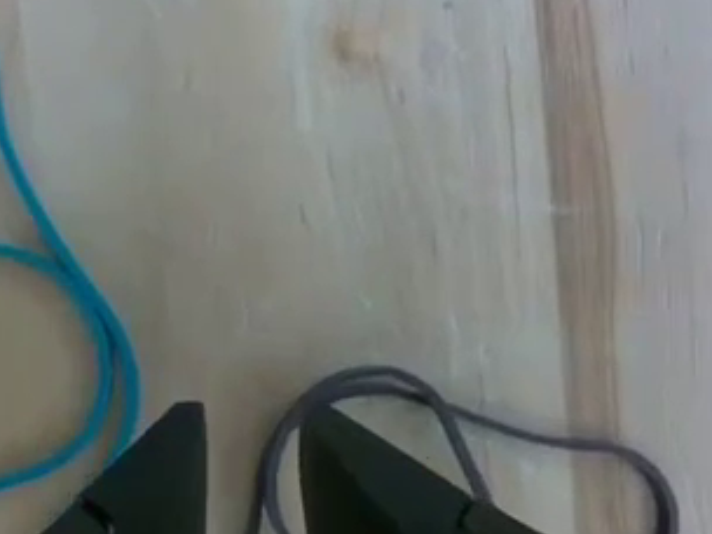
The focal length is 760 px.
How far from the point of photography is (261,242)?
127 mm

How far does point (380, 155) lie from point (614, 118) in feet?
0.141

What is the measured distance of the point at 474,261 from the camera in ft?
0.451

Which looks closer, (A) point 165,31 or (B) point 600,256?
(A) point 165,31

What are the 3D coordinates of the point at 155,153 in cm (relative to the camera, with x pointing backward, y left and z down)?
(-12.2, 3.3, -1.9)

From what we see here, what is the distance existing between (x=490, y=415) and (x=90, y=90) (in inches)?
3.43

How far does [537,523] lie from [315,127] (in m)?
0.079

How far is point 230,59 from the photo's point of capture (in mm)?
126

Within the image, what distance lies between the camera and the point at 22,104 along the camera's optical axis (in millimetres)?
116

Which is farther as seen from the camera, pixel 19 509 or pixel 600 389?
pixel 600 389

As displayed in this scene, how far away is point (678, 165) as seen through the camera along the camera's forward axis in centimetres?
15.0

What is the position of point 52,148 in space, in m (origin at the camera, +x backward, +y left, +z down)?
(-0.117, 0.048, -0.019)

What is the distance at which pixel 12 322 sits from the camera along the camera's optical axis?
114 mm

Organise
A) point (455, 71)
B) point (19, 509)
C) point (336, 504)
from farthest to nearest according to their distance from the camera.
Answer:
point (455, 71) > point (19, 509) > point (336, 504)

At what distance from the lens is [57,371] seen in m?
0.115

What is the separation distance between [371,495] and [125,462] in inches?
1.03

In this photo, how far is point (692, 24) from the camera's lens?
0.151 metres

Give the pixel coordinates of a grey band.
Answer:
[455,434]
